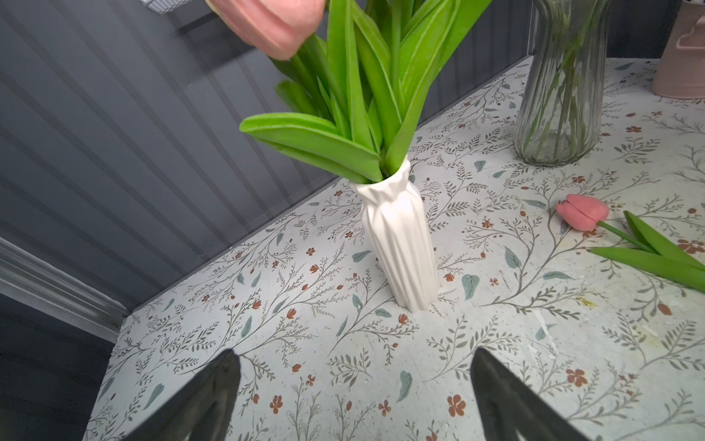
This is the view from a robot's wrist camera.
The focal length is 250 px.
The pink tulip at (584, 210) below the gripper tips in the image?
No.
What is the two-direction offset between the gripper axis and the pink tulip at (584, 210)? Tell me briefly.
Shift 10 inches right and 1 inch down.
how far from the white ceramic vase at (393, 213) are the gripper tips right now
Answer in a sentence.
Right now, the white ceramic vase is 5 inches from the gripper tips.
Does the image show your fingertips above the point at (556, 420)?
Yes.
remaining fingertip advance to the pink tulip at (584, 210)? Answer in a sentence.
The pink tulip at (584, 210) lies ahead of the gripper tips, along the gripper axis, by 7 inches.
